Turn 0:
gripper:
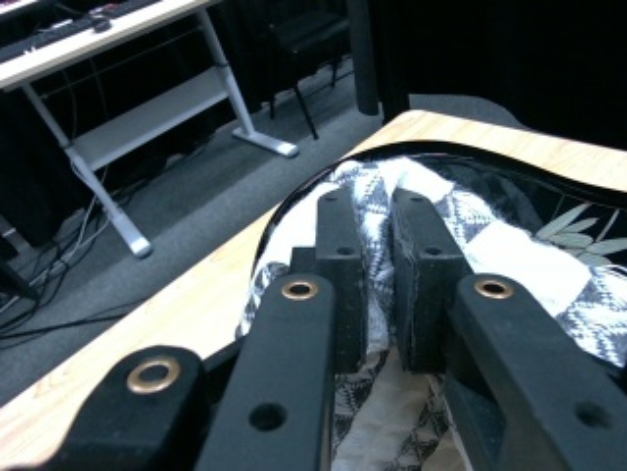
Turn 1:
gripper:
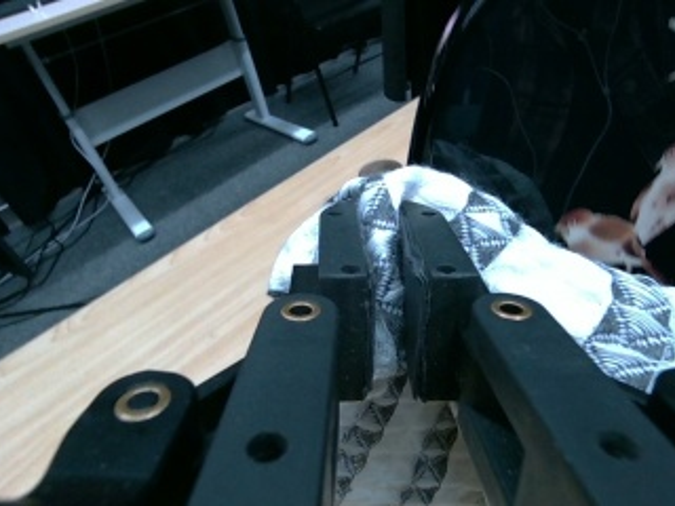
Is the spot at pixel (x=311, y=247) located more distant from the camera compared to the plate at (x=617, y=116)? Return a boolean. False
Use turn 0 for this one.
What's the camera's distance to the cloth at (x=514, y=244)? 0.09 m.
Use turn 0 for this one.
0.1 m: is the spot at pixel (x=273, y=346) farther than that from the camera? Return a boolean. False
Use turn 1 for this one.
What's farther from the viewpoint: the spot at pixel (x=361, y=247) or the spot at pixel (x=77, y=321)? The spot at pixel (x=77, y=321).
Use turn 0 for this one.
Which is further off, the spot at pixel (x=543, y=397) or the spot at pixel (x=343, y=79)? The spot at pixel (x=343, y=79).
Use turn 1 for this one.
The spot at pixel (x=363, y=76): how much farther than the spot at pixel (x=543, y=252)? 2.32 m.
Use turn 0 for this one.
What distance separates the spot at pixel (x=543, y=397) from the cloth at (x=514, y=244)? 0.05 m.
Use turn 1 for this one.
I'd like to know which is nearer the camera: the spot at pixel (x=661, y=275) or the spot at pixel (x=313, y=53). The spot at pixel (x=661, y=275).
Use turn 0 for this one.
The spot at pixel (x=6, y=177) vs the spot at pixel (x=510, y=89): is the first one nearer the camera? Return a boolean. False
